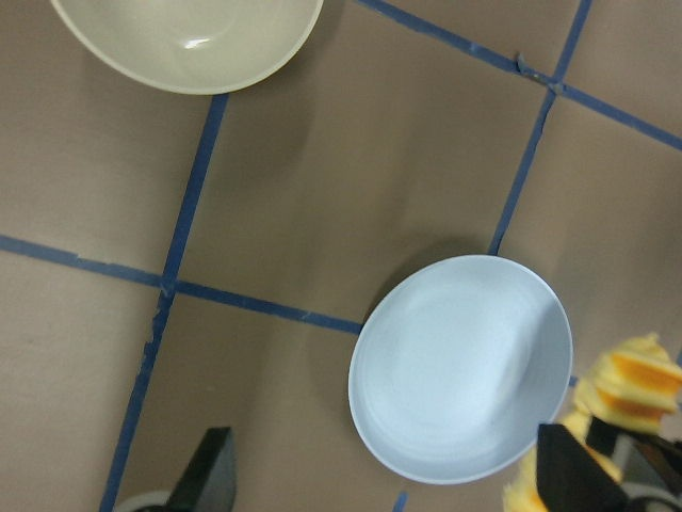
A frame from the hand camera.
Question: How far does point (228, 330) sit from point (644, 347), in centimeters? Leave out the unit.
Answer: 28.0

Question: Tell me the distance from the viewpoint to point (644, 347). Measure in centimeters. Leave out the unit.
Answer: 29.9

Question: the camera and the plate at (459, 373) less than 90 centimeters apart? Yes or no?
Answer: yes

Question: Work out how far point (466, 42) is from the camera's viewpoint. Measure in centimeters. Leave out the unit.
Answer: 37.8

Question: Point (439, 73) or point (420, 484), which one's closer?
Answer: point (439, 73)

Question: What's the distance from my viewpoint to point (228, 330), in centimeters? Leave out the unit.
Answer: 37.6

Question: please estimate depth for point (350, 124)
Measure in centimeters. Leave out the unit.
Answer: 36.8

